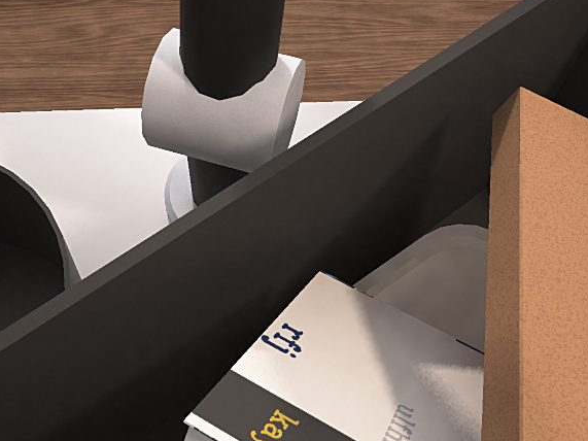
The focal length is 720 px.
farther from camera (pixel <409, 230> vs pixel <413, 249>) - pixel <409, 230>
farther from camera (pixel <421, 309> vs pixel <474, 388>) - pixel <421, 309>
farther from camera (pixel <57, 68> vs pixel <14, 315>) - pixel <57, 68>
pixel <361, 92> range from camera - 175 cm
